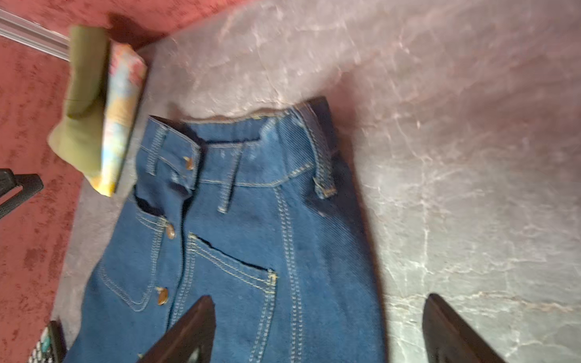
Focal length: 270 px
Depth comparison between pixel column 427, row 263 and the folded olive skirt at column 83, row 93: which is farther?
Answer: The folded olive skirt at column 83, row 93 is deeper.
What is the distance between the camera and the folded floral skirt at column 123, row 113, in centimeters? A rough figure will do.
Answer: Roughly 47 cm.
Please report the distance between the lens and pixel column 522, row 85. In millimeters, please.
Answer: I'd estimate 141 mm.
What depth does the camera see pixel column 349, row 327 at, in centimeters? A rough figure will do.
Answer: The depth is 19 cm.
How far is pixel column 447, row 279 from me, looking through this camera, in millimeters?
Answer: Roughly 157 mm from the viewpoint.
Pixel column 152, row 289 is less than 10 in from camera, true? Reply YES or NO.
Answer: NO
